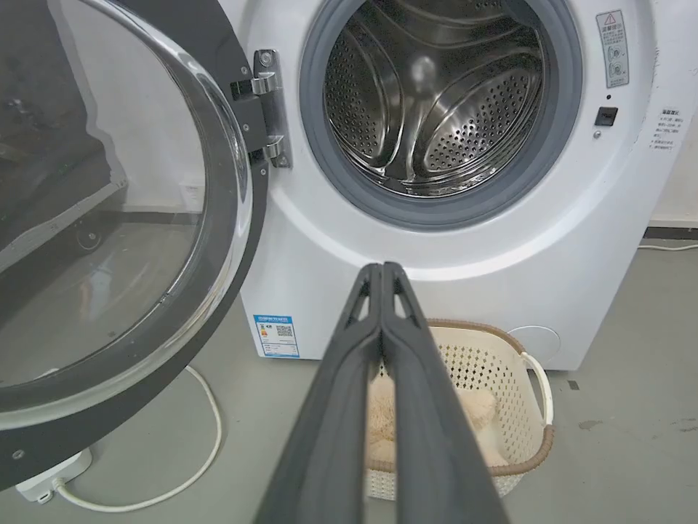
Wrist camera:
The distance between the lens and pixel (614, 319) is 29.5 inches.
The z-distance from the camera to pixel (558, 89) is 15.0 inches.
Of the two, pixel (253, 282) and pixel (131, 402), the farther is pixel (253, 282).
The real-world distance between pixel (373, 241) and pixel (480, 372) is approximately 11.6 inches.
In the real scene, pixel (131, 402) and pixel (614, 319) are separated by 35.6 inches, point to point.
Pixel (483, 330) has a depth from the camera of 22.3 inches.
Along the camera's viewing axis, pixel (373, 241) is 21.2 inches out.
